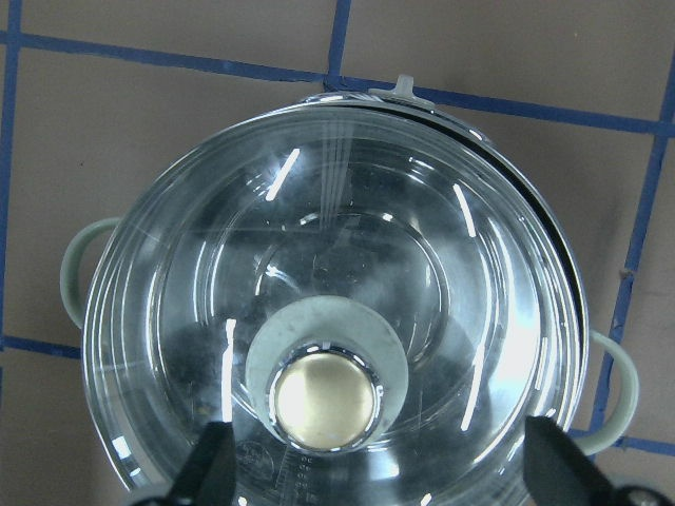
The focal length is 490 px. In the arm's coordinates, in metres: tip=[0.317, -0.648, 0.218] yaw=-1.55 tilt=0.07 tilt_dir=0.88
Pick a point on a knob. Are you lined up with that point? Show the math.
Knob: pixel (326, 395)
Spot straight below the gripper: (374, 402)
Offset right in the picture ≈ -0.018 m
Offset up in the picture ≈ 0.003 m
Picture right, in the arm's axes = (cos(yaw), sin(yaw)) = (cos(-1.55), sin(-1.55)) = (0.021, -1.000)
Picture up, in the arm's axes = (-sin(yaw), cos(yaw)) = (1.000, 0.021)
Move = offset right × picture right + offset up × picture up = -0.018 × (0.021, -1.000) + 0.003 × (1.000, 0.021) = (0.003, 0.018) m
Target = tip + move = (0.317, -0.648) + (0.003, 0.018) = (0.320, -0.630) m
Length of the move = √(0.003² + 0.018²) = 0.018 m
Lined up (within 0.02 m)? 0.018 < 0.02, so yes
